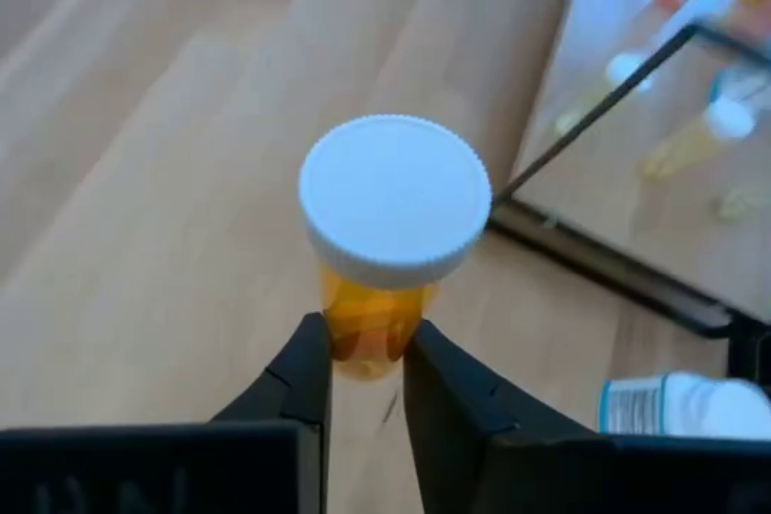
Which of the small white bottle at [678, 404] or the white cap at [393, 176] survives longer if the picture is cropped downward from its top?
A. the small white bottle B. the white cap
A.
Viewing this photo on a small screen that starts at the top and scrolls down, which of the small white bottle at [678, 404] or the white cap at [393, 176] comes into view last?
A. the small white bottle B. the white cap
A.
